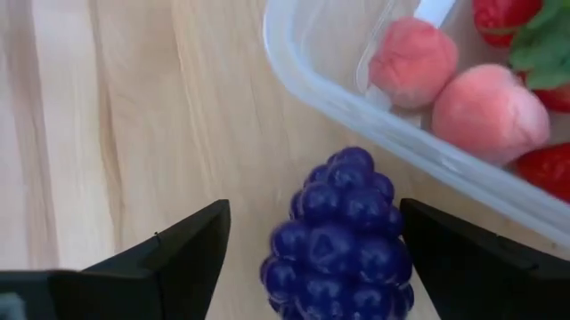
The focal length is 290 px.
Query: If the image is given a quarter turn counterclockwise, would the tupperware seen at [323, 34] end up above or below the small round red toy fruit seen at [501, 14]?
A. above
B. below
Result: B.
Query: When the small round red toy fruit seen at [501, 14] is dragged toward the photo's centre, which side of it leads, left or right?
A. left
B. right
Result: A.
